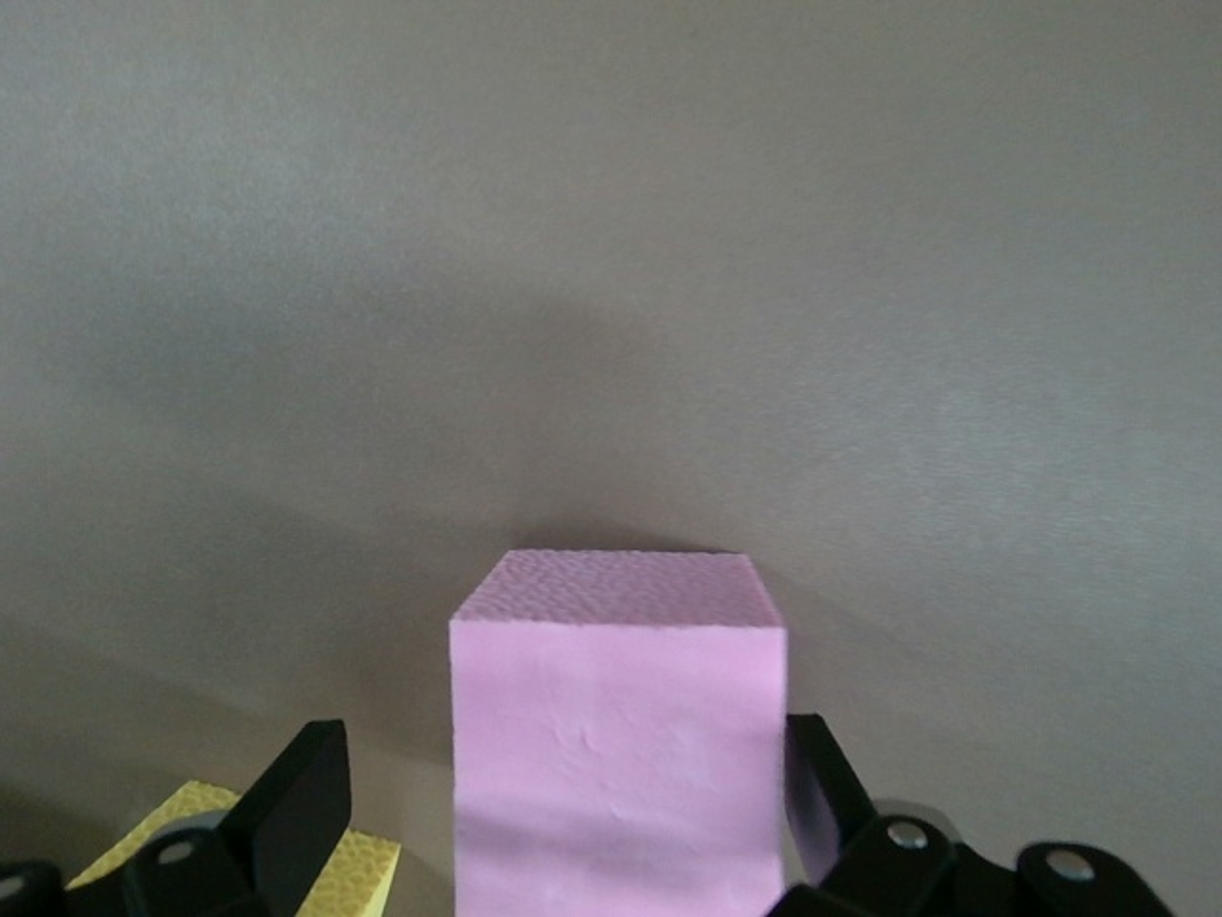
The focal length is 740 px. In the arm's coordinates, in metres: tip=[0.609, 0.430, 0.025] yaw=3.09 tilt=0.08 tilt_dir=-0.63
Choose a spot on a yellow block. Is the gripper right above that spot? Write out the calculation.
Yellow block: at (354, 879)
Spot straight below the gripper: (567, 730)
Offset right in the image ≈ -0.055 m
Offset up in the image ≈ -0.044 m
Image right, in the arm's axes = (cos(yaw), sin(yaw)) = (cos(3.09), sin(3.09)) = (-0.999, 0.052)
Image up, in the arm's axes = (-sin(yaw), cos(yaw)) = (-0.052, -0.999)
Move = offset right × image right + offset up × image up = -0.055 × (-0.999, 0.052) + (-0.044) × (-0.052, -0.999) = (0.057, 0.041) m
Target = tip + move = (0.609, 0.430) + (0.057, 0.041) = (0.666, 0.471) m
Distance to move = √(0.057² + 0.041²) = 0.070 m
Lined up (within 0.02 m)? 0.070 ≥ 0.02, so no
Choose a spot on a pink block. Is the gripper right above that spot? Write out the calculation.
Pink block: at (621, 673)
Spot straight below the gripper: (567, 730)
Offset right in the image ≈ 0.014 m
Offset up in the image ≈ 0.025 m
Image right, in the arm's axes = (cos(yaw), sin(yaw)) = (cos(3.09), sin(3.09)) = (-0.999, 0.052)
Image up, in the arm's axes = (-sin(yaw), cos(yaw)) = (-0.052, -0.999)
Move = offset right × image right + offset up × image up = 0.014 × (-0.999, 0.052) + 0.025 × (-0.052, -0.999) = (-0.015, -0.024) m
Target = tip + move = (0.609, 0.430) + (-0.015, -0.024) = (0.594, 0.406) m
Distance to move = √((-0.015)² + (-0.024)²) = 0.028 m
Lined up (within 0.02 m)? 0.028 ≥ 0.02, so no
